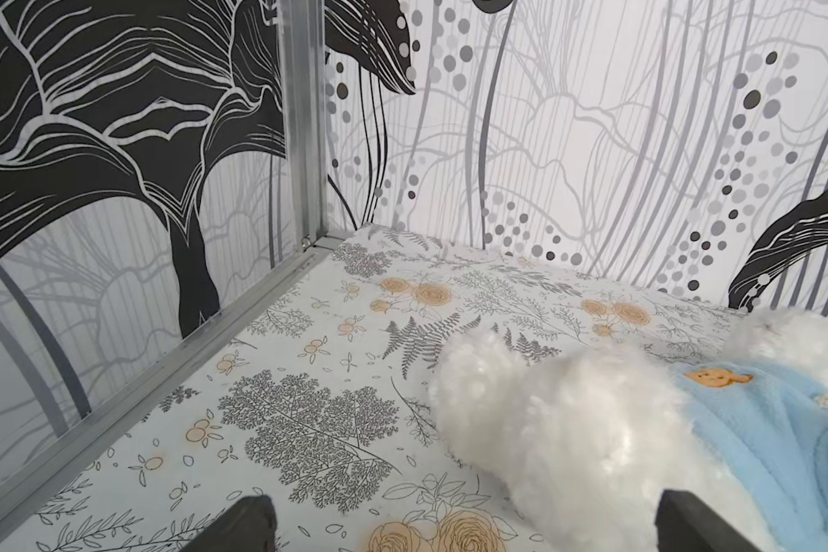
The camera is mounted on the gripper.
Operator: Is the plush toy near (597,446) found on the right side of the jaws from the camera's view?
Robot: Yes
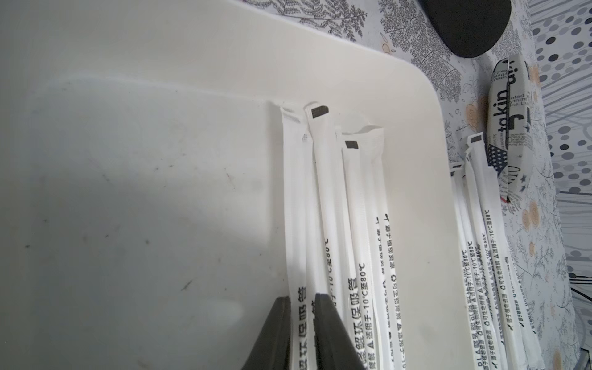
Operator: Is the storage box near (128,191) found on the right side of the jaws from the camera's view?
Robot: No
